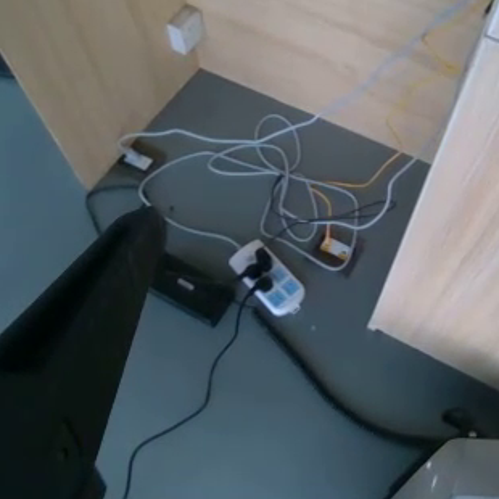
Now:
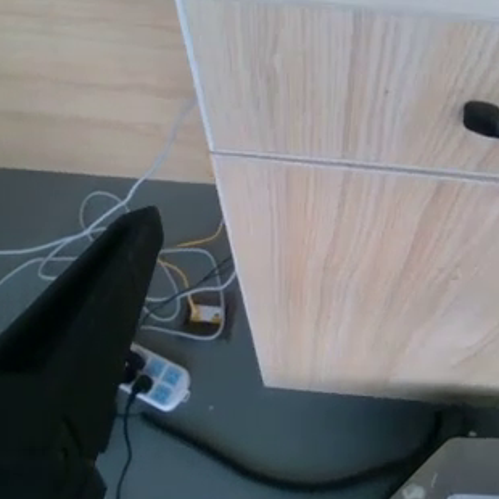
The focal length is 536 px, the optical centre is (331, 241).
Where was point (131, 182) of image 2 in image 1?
[305, 116]
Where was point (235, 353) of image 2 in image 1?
[353, 288]
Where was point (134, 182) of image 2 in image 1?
[309, 117]
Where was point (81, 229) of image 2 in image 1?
[253, 138]
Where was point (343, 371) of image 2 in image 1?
[453, 328]
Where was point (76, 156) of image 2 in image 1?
[271, 79]
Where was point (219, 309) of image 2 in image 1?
[348, 248]
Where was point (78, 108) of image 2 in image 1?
[294, 34]
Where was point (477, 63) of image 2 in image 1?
out of view
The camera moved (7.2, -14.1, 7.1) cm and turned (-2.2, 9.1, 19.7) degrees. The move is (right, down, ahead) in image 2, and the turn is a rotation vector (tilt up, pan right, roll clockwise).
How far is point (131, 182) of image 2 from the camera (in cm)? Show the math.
In image 1: (305, 116)
Lens distortion: small
Without the rotation = (305, 116) rotated by (2.2, -9.1, -19.7) degrees = (173, 122)
Disparity in y = 122 - 182 = -60 px
Pixels from centre = 122 - 241 = -119 px
Depth = (focal length * move down - pixels from centre * move ahead) / disparity = (536 * (-14.1) - (-119) * 7.1) / (-60) = (-7557.6 - (-844.9)) / (-60) = -6712.7 / (-60) = 111.9 cm
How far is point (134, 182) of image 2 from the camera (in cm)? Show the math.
In image 1: (309, 117)
Lens distortion: small
Without the rotation = (309, 117) rotated by (2.2, -9.1, -19.7) degrees = (177, 122)
Disparity in y = 122 - 182 = -60 px
Pixels from centre = 122 - 241 = -119 px
Depth = (focal length * move down - pixels from centre * move ahead) / disparity = (536 * (-14.1) - (-119) * 7.1) / (-60) = (-7557.6 - (-844.9)) / (-60) = -6712.7 / (-60) = 111.9 cm
